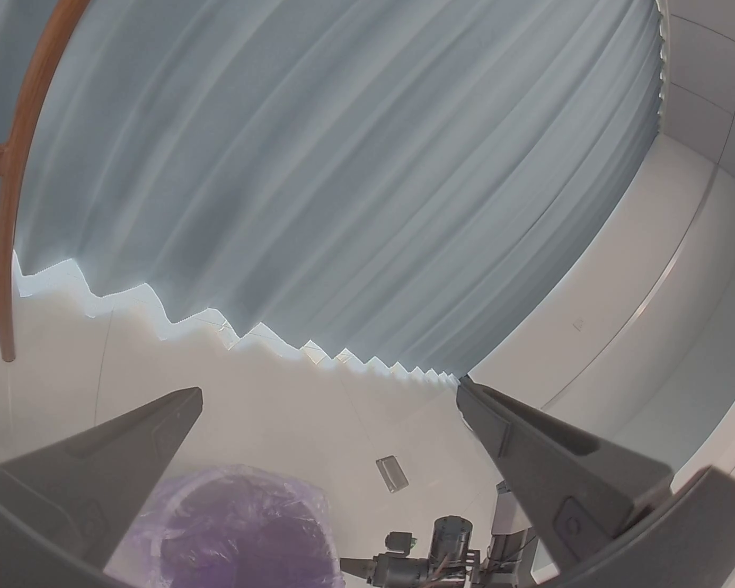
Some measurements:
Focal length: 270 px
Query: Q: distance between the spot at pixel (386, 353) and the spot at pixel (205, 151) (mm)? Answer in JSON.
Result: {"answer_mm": 1113}
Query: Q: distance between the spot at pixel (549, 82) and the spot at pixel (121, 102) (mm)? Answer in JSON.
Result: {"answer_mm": 1148}
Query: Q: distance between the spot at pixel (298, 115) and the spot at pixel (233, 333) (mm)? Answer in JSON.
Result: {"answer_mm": 651}
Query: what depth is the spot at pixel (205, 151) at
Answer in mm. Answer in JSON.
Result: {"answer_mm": 422}
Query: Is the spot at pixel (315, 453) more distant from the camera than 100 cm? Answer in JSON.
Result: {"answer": false}
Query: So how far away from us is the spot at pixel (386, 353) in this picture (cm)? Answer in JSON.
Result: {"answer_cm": 130.5}
